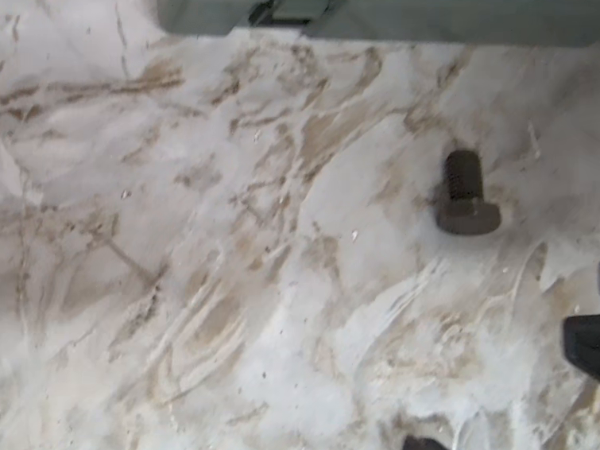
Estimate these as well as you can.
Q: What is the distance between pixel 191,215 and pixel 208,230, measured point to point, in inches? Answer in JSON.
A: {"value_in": 0.4}
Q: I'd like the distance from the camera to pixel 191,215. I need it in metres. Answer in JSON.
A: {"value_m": 0.221}
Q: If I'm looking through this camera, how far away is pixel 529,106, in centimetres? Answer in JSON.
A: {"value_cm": 30.8}
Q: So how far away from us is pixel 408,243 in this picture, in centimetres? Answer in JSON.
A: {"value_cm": 26.7}
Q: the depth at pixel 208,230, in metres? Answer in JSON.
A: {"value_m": 0.224}
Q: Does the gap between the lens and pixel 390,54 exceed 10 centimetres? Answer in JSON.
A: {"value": true}
